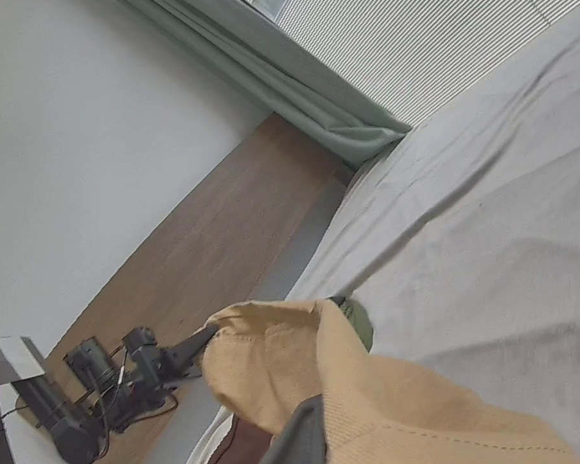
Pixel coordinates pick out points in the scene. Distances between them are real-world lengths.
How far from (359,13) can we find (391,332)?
112.0cm

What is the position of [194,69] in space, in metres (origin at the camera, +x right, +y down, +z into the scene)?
(-0.455, -0.748, 1.441)

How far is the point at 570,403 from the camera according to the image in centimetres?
19.6

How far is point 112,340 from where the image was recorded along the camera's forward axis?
0.905 meters

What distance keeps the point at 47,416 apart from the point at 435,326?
53.0 centimetres

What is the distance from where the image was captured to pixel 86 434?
0.361 meters

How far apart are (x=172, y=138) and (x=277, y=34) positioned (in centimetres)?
57.9

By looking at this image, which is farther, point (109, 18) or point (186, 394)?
point (109, 18)

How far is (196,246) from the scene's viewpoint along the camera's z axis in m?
1.121

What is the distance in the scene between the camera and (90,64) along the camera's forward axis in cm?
122.9

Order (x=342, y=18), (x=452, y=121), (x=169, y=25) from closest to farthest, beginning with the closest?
1. (x=452, y=121)
2. (x=342, y=18)
3. (x=169, y=25)

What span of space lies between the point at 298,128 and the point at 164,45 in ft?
2.497

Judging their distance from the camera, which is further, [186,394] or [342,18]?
[342,18]

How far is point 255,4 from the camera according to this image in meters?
1.242

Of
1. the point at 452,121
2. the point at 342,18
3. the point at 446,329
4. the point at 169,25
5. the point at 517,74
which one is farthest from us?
the point at 169,25

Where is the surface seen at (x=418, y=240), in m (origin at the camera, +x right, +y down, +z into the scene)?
(0.246, 0.016, 0.611)

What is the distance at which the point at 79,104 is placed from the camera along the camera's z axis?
3.798 feet

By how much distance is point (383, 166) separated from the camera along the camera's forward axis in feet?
3.950

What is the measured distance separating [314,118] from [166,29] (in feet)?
2.724

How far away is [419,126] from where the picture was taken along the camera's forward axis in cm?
117.1

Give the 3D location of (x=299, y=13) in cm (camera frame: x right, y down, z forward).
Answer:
(2.0, -86.4, 117.8)

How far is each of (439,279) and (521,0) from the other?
0.981 meters

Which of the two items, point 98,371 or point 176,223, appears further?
point 176,223
